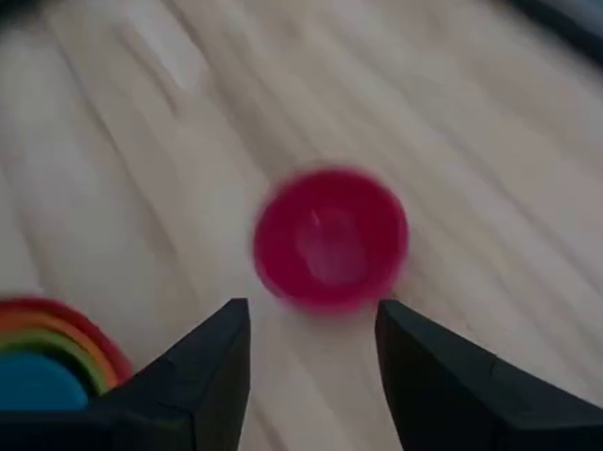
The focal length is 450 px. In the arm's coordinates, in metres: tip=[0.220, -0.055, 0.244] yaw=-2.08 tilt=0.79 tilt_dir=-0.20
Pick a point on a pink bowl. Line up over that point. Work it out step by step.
Pink bowl: at (330, 242)
Spot straight below the gripper: (385, 388)
Gap right in the image ~ -0.032 m
Gap up in the image ~ 0.114 m
Image right, in the arm's axes = (cos(yaw), sin(yaw)) = (cos(-2.08), sin(-2.08)) = (-0.487, -0.873)
Image up, in the arm's axes = (-sin(yaw), cos(yaw)) = (0.873, -0.487)
Move = gap right * image right + gap up * image up = -0.032 * (-0.487, -0.873) + 0.114 * (0.873, -0.487) = (0.115, -0.028) m
Goal = tip + move = (0.220, -0.055) + (0.115, -0.028) = (0.335, -0.083) m
Length of the move = sqrt(0.115**2 + (-0.028)**2) = 0.118 m
Lined up before the move (within 0.02 m)? 0.118 >= 0.02, so no
